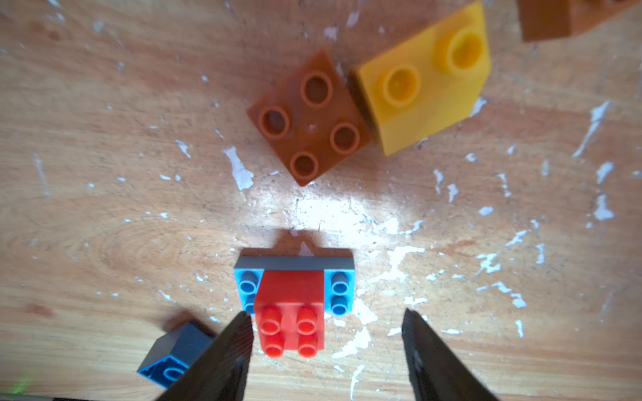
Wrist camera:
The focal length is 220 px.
Q: After a horizontal flip of the picture, which one should I tell a viewer is the rightmost, the red square studded brick at (290, 312) or the yellow brick at (427, 90)?
A: the red square studded brick
Q: When the yellow brick at (427, 90) is pulled away from the brown square brick at (309, 122), which side of the yellow brick at (427, 90) goes first, left or right?
A: right
Q: A robot ignoring depth compares the image sizes of the yellow brick at (427, 90) and the red square studded brick at (290, 312). Would it underestimate or overestimate the true size of the yellow brick at (427, 90) relative to the red square studded brick at (290, 312)?
A: overestimate
